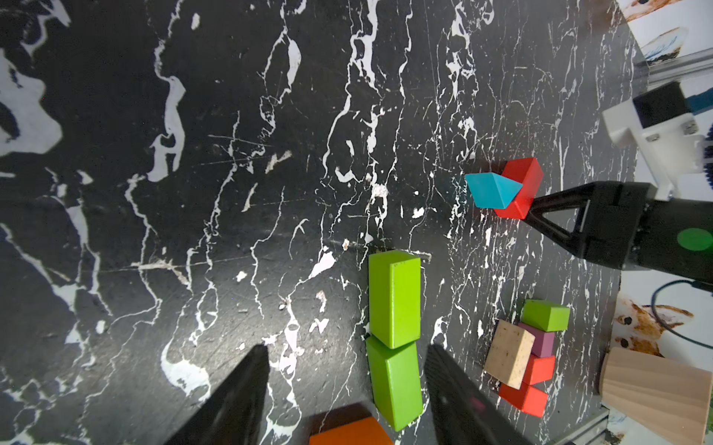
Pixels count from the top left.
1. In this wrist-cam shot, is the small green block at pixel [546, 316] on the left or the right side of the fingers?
Right.
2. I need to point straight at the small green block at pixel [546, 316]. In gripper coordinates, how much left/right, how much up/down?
Right by 24.3 centimeters and down by 15.1 centimeters.
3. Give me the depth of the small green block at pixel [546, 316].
30.6 centimeters.
